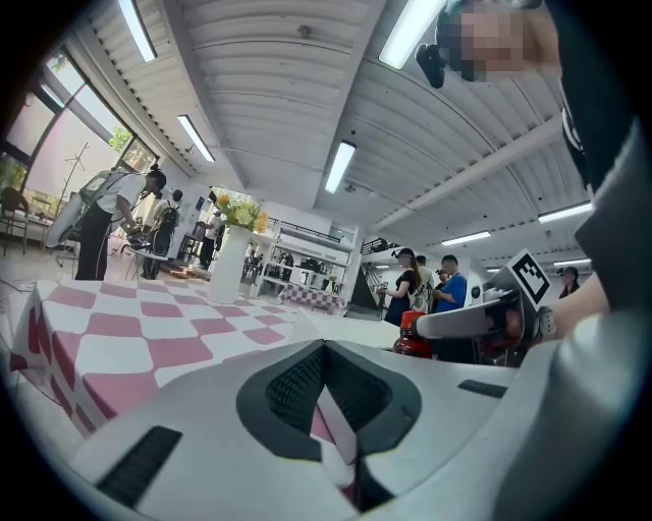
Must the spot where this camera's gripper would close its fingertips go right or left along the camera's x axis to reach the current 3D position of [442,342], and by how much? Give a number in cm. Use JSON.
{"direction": "right", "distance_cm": 10.7}

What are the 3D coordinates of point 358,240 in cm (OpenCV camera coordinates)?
(87.6, -54.8, 436.3)

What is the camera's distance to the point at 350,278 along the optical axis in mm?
4168

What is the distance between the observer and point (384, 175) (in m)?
2.473

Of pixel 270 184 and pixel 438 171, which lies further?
pixel 270 184

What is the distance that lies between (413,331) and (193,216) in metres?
5.903

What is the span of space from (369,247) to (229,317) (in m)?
6.321

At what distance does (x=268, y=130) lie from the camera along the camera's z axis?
1986mm

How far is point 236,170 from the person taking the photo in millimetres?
3011

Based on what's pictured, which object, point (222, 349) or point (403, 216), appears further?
point (403, 216)

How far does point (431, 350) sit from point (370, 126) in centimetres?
243.1

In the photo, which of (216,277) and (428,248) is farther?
(428,248)

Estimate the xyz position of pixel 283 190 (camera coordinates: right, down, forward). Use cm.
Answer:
(-118.2, -185.5, 384.5)

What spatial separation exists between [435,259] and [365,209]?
11.075 ft

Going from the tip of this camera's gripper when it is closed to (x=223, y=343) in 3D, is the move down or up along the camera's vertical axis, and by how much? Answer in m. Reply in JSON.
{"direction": "down", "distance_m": 0.091}

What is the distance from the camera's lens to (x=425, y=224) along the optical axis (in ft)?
11.754

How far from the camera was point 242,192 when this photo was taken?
3.956 m

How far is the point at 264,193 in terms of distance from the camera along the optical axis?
3.971 metres

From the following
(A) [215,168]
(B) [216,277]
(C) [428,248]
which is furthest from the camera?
(C) [428,248]

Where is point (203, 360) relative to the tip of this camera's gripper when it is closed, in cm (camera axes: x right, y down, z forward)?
(-17.6, 8.3, 4.1)

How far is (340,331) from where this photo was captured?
25.1 cm

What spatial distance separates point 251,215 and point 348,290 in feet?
12.834

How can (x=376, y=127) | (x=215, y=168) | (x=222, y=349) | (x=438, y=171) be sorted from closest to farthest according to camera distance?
(x=222, y=349) → (x=376, y=127) → (x=438, y=171) → (x=215, y=168)

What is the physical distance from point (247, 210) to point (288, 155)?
2.811 meters

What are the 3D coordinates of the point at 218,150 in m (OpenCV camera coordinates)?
(-2.185, -2.201, 2.304)

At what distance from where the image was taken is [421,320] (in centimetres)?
13.6

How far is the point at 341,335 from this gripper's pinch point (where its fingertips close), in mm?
141
